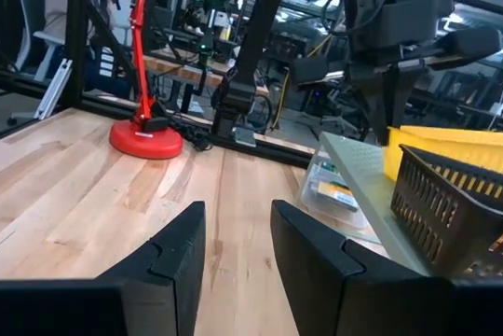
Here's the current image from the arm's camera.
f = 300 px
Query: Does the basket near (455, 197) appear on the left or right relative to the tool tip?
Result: Right
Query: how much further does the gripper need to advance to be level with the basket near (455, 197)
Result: Approximately 55mm
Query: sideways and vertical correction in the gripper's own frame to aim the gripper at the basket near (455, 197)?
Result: 123mm right; 20mm down
